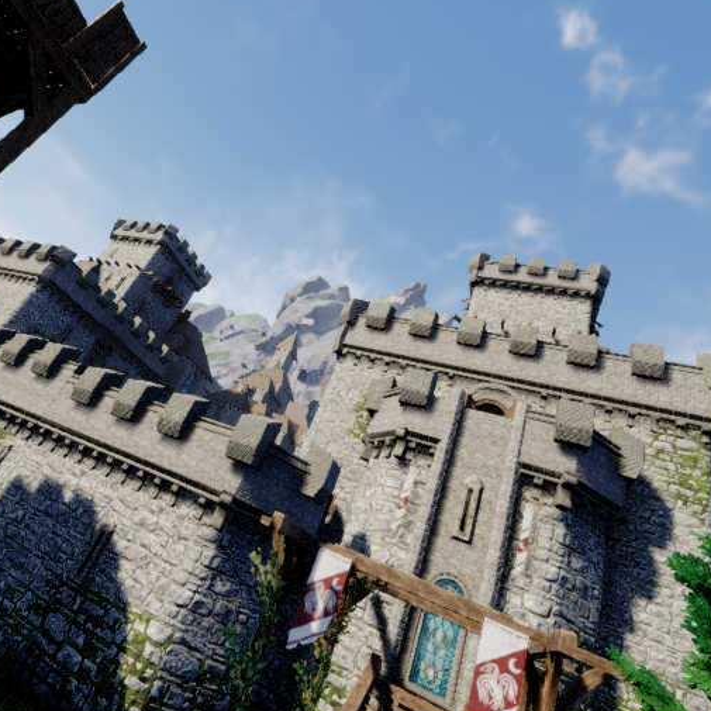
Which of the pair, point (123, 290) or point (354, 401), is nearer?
point (354, 401)

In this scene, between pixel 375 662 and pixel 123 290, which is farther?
pixel 123 290

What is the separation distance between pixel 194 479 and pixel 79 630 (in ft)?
21.7

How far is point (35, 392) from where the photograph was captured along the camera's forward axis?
23225mm

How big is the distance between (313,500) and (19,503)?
45.7 ft

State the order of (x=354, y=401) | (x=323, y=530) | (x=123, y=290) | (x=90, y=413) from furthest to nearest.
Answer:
(x=123, y=290), (x=354, y=401), (x=323, y=530), (x=90, y=413)

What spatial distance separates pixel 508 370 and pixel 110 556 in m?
21.7

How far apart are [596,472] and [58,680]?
22.4 metres

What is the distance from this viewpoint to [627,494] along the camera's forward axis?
22.7 meters

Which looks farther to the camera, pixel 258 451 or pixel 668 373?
pixel 668 373

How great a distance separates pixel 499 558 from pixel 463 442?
498cm

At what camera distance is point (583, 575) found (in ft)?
64.0

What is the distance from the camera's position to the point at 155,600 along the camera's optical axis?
1706 centimetres

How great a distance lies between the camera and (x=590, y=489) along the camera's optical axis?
66.4 feet

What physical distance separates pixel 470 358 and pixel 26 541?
2419cm

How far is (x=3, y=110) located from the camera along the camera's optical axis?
9.85m

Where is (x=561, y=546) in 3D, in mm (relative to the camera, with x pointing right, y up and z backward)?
(8051, -7490, -19277)

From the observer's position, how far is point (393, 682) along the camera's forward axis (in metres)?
17.1

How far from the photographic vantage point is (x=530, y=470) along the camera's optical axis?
2042 cm

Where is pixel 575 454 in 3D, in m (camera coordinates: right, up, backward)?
(9.22, -4.08, -20.36)

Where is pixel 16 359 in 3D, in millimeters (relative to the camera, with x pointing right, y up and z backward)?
(-19519, -215, -24459)

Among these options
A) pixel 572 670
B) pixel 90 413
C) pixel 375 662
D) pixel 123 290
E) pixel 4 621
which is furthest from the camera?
pixel 123 290

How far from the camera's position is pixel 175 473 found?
1903 cm
